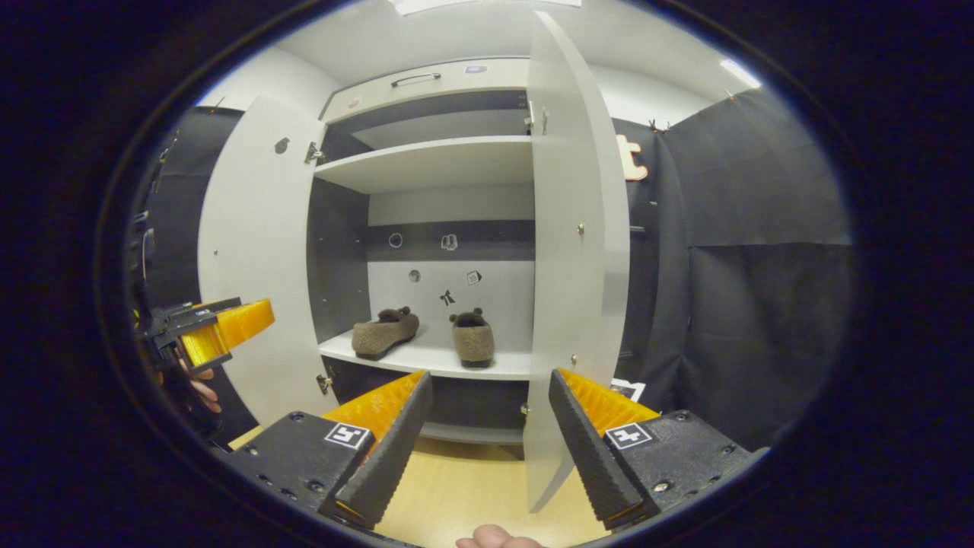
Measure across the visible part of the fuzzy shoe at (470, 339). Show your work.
True span ≈ 7.1 cm
Edges: (454, 344), (492, 334)
Span in the image = √((492 - 454)² + (344 - 334)²) = 39 px
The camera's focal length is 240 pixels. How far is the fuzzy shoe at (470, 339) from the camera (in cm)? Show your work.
Distance from the camera = focal length · true span / span in the image = 240 · 7.1 / 39 = 43.7 cm
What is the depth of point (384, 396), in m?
0.107
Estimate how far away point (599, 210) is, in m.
0.125
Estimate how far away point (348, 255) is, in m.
0.584
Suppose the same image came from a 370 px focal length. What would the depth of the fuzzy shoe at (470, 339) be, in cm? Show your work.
Distance from the camera = focal length · true span / span in the image = 370 · 7.1 / 39 = 67.4 cm
